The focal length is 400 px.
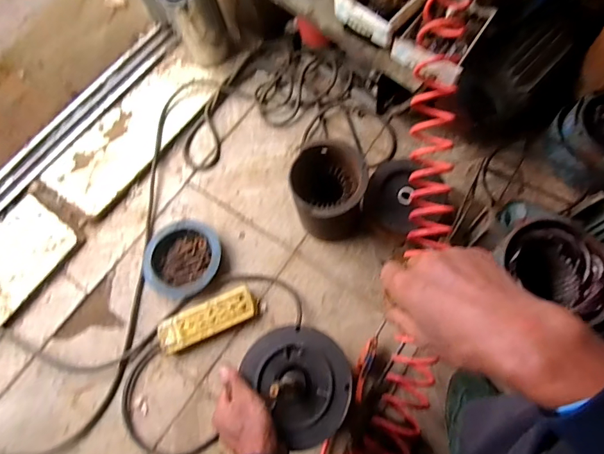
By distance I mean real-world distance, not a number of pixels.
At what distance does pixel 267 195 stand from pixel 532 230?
0.539 metres

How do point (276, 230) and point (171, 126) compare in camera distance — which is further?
point (171, 126)

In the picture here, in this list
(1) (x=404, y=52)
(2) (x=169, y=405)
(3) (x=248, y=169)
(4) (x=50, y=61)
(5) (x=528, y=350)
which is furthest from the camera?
(4) (x=50, y=61)

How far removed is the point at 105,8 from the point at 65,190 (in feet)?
1.747

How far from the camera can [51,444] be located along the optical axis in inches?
31.44

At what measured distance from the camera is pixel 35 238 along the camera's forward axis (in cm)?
92.3

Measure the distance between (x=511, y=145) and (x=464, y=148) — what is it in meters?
0.101

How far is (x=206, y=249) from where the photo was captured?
0.867 m

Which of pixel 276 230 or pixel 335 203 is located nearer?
pixel 335 203

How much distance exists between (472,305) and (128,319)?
29.88 inches

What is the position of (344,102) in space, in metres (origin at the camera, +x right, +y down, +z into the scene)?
(0.106, -0.307, 0.954)

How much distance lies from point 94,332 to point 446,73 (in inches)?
33.10

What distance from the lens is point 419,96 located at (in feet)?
2.189

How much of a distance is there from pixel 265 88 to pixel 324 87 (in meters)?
0.152

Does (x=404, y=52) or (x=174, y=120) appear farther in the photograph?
(x=174, y=120)

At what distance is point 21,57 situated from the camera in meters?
1.039

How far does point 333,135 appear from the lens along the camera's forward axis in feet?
3.081

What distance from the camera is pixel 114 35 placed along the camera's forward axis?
1.094 meters

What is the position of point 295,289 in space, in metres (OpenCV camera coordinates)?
(-0.011, 0.124, 0.822)

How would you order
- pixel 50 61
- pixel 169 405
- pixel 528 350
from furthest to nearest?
pixel 50 61 → pixel 169 405 → pixel 528 350

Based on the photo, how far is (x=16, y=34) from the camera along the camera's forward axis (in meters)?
1.051

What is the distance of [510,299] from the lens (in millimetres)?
262

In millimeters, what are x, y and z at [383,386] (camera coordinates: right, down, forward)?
(152, 290, 743)
